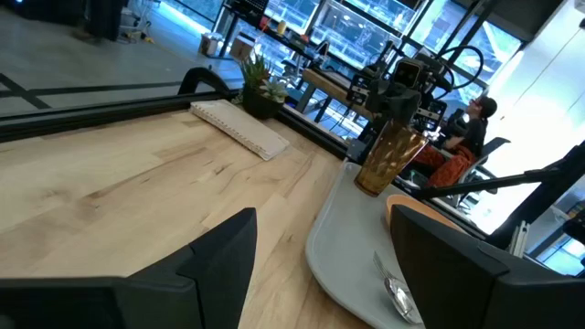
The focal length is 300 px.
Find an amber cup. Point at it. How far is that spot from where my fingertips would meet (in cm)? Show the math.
Where the fingertips would meet: at (323, 219), depth ~ 11.0 cm
Amber cup: at (400, 142), depth ~ 58.7 cm
Forward = object depth - fingertip depth = 58.7 - 11.0 = 47.7 cm
Right of the fingertips ~ 19.9 cm
Down from the fingertips ~ -7.0 cm
Total distance = sqrt(forward**2 + right**2 + down**2) = sqrt(47.7**2 + 19.9**2 + (-7.0)**2) = 52.2 cm
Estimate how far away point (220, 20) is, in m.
4.86
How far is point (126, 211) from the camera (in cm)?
28.9
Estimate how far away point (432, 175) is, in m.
2.71
